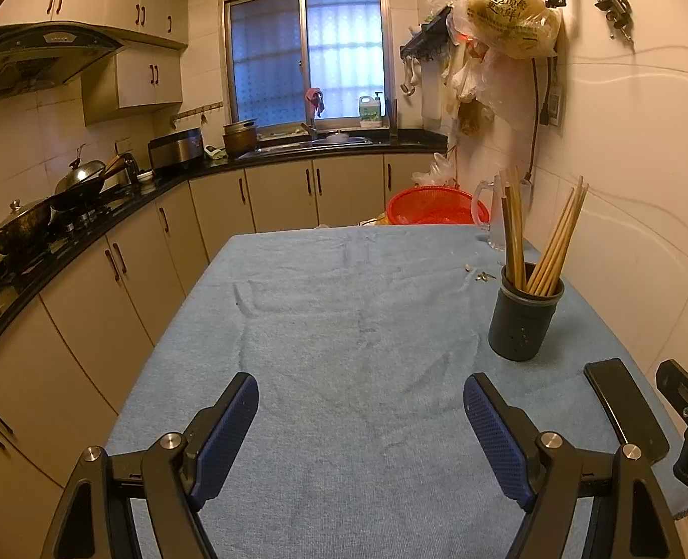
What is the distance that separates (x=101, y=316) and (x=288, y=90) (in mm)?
1850

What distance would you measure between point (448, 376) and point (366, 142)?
4.905 ft

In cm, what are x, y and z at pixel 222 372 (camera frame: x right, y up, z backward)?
(-15.2, -11.3, -34.9)

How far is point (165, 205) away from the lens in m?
1.31

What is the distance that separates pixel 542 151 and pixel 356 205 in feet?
3.56

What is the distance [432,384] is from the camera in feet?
1.05

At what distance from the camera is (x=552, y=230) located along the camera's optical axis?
66.3 cm

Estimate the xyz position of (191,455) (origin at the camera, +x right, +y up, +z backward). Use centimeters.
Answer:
(-4.2, -4.6, -6.5)

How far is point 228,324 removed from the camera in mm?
430

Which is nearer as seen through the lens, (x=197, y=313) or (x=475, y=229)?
(x=197, y=313)

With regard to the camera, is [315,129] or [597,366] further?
[315,129]

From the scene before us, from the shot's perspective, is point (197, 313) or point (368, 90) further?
point (368, 90)

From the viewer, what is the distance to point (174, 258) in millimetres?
1402

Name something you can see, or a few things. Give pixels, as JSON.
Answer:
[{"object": "frosted sliding window", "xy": [307, 55]}]

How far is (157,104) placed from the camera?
1.47m

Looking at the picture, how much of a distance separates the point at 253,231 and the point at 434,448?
1633mm

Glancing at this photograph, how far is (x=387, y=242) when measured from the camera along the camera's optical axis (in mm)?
632

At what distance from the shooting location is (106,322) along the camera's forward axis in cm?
86.6
